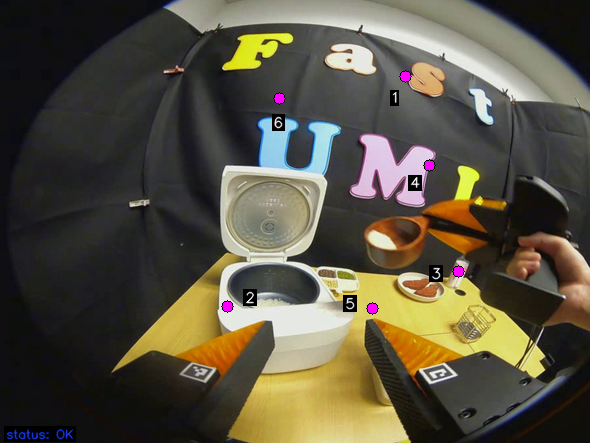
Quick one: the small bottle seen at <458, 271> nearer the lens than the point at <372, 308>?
nope
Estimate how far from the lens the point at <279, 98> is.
About 72.3 centimetres.
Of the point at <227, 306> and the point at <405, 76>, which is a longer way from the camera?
The point at <405, 76> is the more distant one.
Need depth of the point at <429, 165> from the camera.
It's roughly 76.2 centimetres from the lens.
